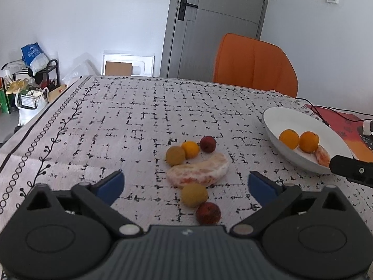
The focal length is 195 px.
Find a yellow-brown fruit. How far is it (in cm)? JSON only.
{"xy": [194, 195], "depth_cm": 18.8}
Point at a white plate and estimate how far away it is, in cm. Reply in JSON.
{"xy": [279, 119], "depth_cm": 37.1}
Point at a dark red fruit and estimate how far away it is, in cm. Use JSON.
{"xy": [208, 213], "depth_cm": 17.2}
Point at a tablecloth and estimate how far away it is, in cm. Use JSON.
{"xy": [136, 119], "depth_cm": 31.7}
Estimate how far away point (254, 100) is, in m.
0.48
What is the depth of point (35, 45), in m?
1.25
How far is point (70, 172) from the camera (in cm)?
19.7
